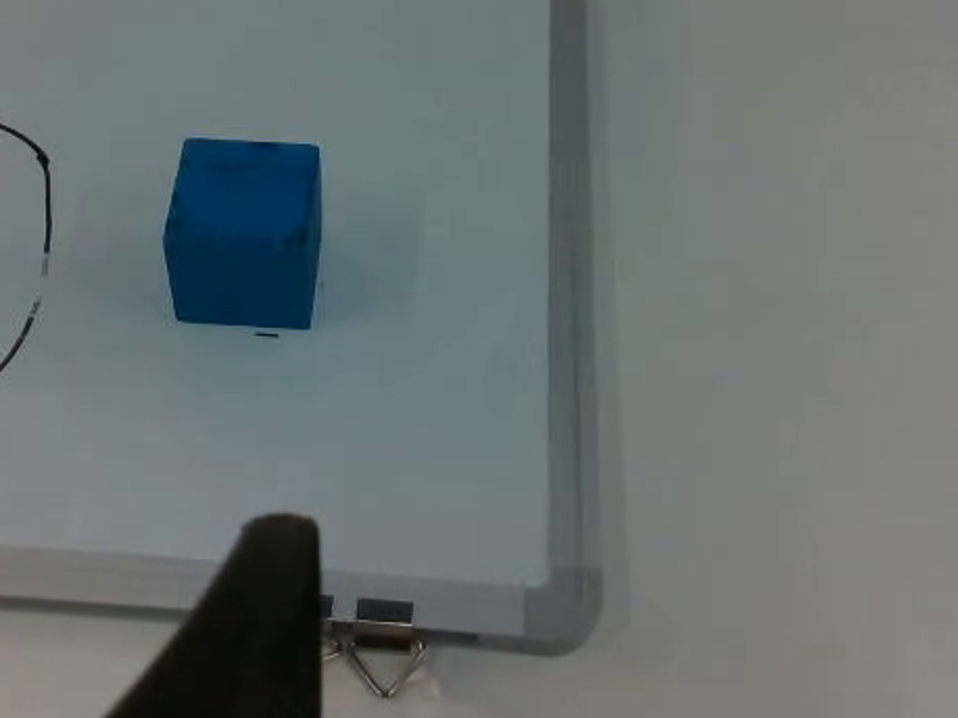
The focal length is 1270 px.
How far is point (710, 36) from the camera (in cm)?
57.2
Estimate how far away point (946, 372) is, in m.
0.456
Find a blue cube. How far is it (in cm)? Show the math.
Location: (247, 232)
Opposite edges: (238, 325), (247, 140)
Size in the image = √((247 - 238)² + (325 - 140)²) = 185 px
Real size ≈ 6.8 cm
Depth = focal length × real size / size in the image = 1270 × 6.8 / 185 = 46.7 cm
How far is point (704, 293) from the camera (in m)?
0.480
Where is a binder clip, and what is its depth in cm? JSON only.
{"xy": [378, 643], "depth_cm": 39.3}
